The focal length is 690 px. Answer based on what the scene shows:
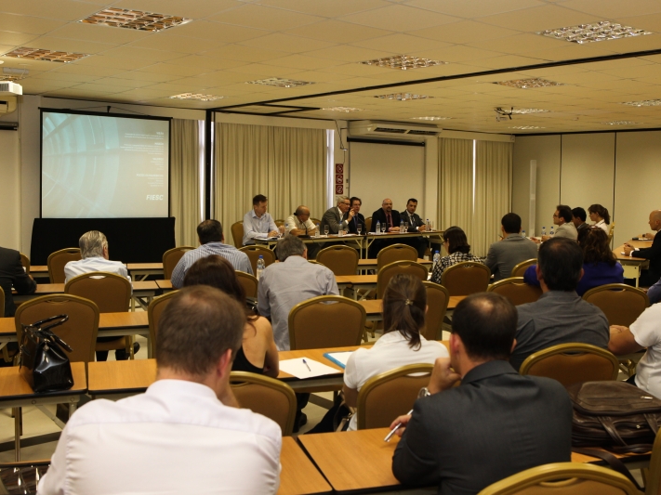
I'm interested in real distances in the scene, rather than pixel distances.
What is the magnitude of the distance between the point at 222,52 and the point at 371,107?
4980 millimetres

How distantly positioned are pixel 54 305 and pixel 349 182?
10514 mm

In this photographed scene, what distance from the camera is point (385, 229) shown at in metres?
12.1

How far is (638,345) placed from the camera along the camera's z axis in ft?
11.4

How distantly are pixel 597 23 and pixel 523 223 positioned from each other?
12.0 meters

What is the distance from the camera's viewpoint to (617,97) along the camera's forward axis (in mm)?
9761

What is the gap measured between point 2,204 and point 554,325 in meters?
9.61

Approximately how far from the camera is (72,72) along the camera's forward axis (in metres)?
8.34

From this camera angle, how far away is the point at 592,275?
5.41m

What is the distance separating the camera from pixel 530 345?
3.28 metres

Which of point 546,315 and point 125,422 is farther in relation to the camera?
point 546,315

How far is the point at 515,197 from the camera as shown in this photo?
17551 millimetres

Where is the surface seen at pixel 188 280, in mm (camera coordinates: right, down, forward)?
(-694, 163, 3398)

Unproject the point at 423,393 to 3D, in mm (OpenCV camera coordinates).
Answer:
(322, 505, 2396)

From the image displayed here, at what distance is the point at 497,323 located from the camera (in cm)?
210

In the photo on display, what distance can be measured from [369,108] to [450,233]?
5.59 meters

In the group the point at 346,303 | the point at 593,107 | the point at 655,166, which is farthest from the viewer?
the point at 655,166

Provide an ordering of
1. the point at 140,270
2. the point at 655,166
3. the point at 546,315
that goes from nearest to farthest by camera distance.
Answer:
the point at 546,315, the point at 140,270, the point at 655,166

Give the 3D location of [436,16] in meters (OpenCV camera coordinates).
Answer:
(0.80, -1.75, 5.25)

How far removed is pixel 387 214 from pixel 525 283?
7.43m

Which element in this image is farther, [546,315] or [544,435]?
[546,315]

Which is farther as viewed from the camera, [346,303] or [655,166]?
[655,166]

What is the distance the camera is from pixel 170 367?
159 centimetres
